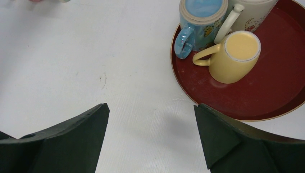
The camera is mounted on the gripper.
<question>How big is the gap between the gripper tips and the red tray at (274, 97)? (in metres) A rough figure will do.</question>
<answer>0.31 m.</answer>
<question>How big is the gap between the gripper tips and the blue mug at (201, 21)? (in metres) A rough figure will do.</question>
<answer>0.20 m.</answer>
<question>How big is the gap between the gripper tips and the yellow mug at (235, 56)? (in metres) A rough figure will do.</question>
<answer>0.18 m.</answer>
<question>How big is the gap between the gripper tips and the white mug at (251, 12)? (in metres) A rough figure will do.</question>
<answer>0.27 m.</answer>
